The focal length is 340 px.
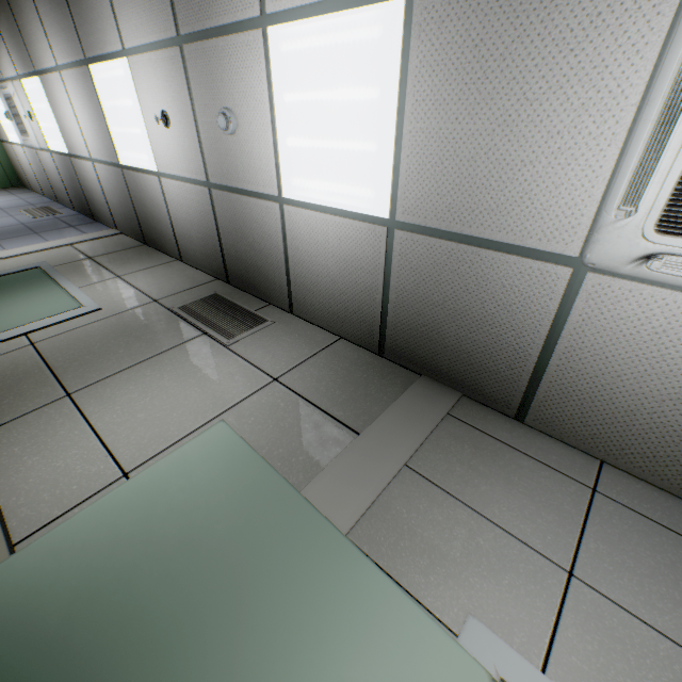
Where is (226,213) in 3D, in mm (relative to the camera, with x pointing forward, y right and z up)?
(3139, -1054, 1172)

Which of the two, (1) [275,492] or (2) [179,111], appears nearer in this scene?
(1) [275,492]

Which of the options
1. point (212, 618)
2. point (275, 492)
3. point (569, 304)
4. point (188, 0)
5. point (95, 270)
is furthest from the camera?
point (95, 270)

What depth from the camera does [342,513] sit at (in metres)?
1.57

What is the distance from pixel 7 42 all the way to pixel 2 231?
271cm

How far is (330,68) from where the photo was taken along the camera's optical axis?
6.15 feet

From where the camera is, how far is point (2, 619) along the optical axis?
1.08 meters

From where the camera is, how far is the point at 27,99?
550 cm

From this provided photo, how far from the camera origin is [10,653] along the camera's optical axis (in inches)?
40.1

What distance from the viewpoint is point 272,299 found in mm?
3248

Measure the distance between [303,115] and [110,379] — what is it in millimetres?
2191

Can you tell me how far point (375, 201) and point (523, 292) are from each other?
982mm

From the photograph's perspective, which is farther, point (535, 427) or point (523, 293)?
point (535, 427)

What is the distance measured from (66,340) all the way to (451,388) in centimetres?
306

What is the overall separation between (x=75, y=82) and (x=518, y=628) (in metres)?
6.29

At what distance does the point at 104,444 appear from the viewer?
6.32 feet

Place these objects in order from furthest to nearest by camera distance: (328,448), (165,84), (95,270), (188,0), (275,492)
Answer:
(95,270) > (165,84) > (188,0) > (328,448) > (275,492)

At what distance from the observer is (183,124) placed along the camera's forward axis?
2.98m

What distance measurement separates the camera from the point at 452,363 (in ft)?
7.14

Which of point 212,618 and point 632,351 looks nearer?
point 212,618

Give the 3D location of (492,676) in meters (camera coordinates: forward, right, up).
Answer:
(1.11, 0.49, -1.09)

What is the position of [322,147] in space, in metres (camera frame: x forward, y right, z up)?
(2.13, -0.12, 1.21)

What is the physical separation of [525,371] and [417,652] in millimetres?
1378
